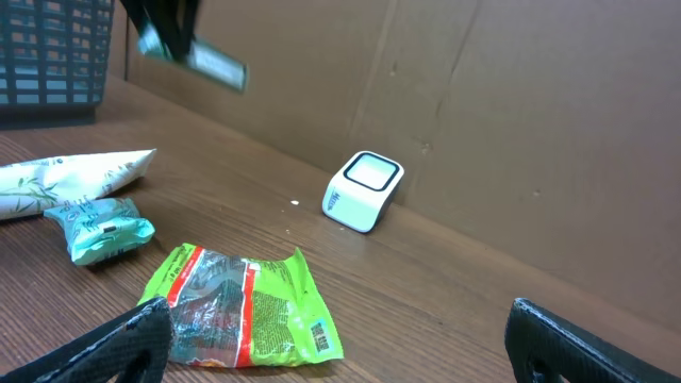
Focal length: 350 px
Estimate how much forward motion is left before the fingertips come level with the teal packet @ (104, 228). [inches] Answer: 7.6 inches
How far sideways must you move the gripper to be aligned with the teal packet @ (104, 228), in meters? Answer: left: 0.212 meters
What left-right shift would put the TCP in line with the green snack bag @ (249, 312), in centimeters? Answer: left: 7.5 centimeters
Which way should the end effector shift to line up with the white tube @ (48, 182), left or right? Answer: left
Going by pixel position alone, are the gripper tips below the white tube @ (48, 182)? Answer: yep
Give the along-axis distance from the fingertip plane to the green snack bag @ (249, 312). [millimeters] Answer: 149 millimeters
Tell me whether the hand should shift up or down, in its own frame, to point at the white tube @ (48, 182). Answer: down
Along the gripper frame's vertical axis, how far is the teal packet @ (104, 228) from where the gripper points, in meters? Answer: down: 0.089 meters
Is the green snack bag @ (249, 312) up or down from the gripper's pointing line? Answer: down
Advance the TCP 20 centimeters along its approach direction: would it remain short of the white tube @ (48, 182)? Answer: yep
